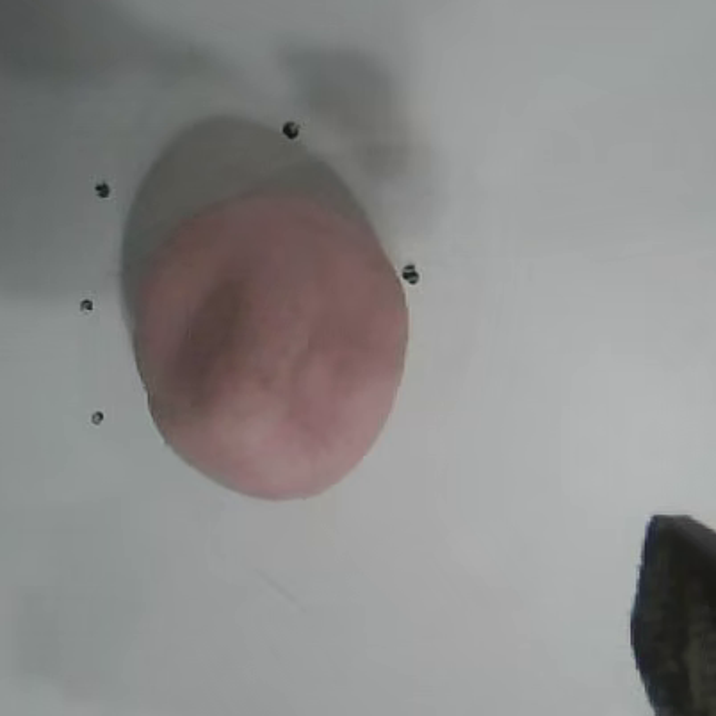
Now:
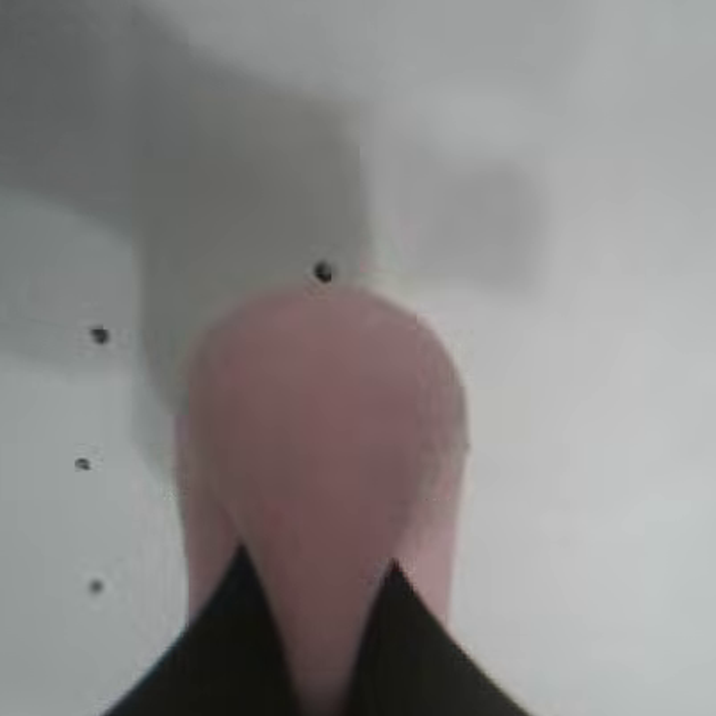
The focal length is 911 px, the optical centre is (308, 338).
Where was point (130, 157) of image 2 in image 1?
[130, 49]
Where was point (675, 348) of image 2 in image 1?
[576, 196]
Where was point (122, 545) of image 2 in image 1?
[128, 385]
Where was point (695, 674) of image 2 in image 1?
[607, 479]
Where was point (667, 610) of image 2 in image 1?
[580, 423]
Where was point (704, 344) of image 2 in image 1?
[599, 193]
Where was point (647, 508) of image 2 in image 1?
[560, 335]
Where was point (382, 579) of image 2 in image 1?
on the gripper
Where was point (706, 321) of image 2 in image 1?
[599, 173]
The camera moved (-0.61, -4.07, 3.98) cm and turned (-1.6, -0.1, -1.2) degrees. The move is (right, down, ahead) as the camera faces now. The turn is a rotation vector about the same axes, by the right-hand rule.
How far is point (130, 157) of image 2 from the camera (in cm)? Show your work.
Same point in image 1: (130, 49)
Lens distortion: small
Corrected for the turn = (130, 49) rotated by (1.6, 0.1, 1.2) degrees = (136, 17)
Parallax in y = 17 − 157 = -140 px
Pixels from centre = 17 − 338 = -321 px
Depth = (focal length × move down − pixels from centre × move ahead) / parallax = (911 × (-4.07) − (-321) × 3.98) / (-140) = (-3707.77 − (-1277.58)) / (-140) = -2430.19 / (-140) = 17.4 cm
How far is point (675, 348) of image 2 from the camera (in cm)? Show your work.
Same point in image 1: (576, 196)
Lens distortion: small
Corrected for the turn = (576, 196) rotated by (1.6, 0.1, 1.2) degrees = (582, 175)
Parallax in y = 175 − 348 = -173 px
Pixels from centre = 175 − 338 = -163 px
Depth = (focal length × move down − pixels from centre × move ahead) / parallax = (911 × (-4.07) − (-163) × 3.98) / (-173) = (-3707.77 − (-648.74)) / (-173) = -3059.03 / (-173) = 17.7 cm
